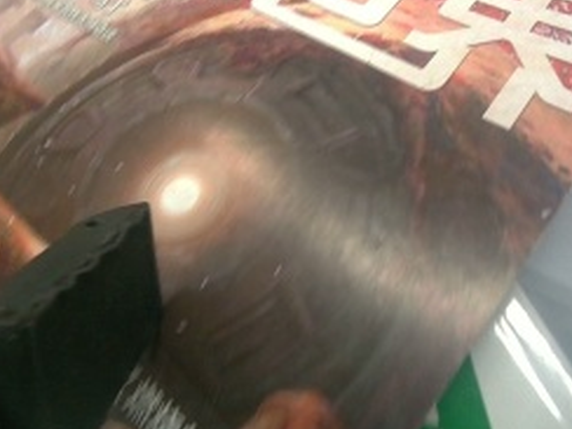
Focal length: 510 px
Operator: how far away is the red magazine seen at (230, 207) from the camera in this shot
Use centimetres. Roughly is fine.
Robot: 11cm.
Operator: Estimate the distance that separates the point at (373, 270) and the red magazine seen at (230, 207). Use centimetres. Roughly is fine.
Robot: 3cm.
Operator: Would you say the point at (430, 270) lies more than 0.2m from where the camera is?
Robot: Nope.
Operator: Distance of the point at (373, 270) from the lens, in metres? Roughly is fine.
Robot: 0.09m.
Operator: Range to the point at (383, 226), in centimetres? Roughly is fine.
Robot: 10cm.
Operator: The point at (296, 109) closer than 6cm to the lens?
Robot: Nope.
